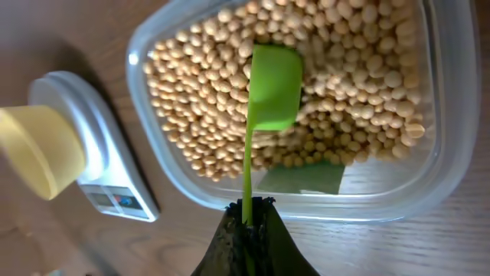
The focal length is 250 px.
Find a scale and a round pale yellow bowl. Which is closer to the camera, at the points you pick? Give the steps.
Scale: pixel (111, 184), depth ≈ 33.7 cm
Round pale yellow bowl: pixel (40, 141), depth ≈ 25.5 cm
Comparison: 25.5 < 33.7
Closer: round pale yellow bowl
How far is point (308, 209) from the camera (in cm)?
12.4
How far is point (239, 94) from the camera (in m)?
0.137
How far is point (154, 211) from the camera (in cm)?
33.2
